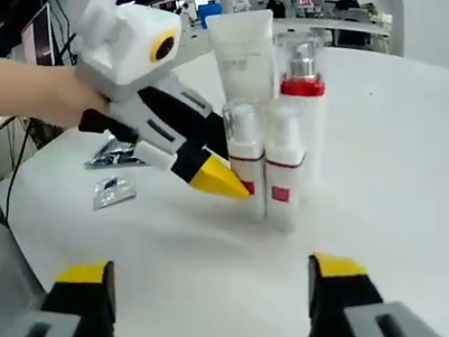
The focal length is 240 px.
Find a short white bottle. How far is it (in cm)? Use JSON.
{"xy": [283, 143], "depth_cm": 15.9}
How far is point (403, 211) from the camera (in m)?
0.184
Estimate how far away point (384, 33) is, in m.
1.558
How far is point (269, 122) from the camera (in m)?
0.164
